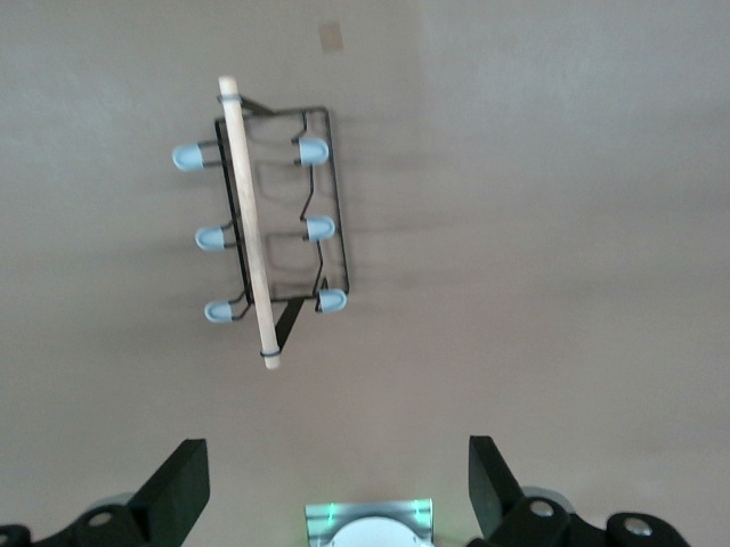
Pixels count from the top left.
[request] Can you see whether the spot at 625,360 or the spot at 251,103 is farther from the camera?
1: the spot at 251,103
2: the spot at 625,360
[reply] 2
[request] Can you see whether the spot at 92,364 or the spot at 345,128 is farther from the camera?
1: the spot at 345,128
2: the spot at 92,364
[reply] 2
[request] the depth at the spot at 468,278?
1: 966 mm
2: 195 mm
3: 332 mm
4: 567 mm
[reply] 4
[request] How far off is the spot at 702,119 from whoever took this picture?
1: 513 mm
2: 346 mm
3: 234 mm
[reply] 1
[request] What's the camera's distance to the spot at 670,153?
1: 523 mm
2: 298 mm
3: 920 mm
[reply] 1
[request] Q: distance between the spot at 345,128 and the spot at 92,364?
1: 462 mm
2: 739 mm
[reply] 1
[request] What's the straight distance from the spot at 670,153 over to the spot at 625,360?
1: 138 mm
2: 274 mm
[reply] 2
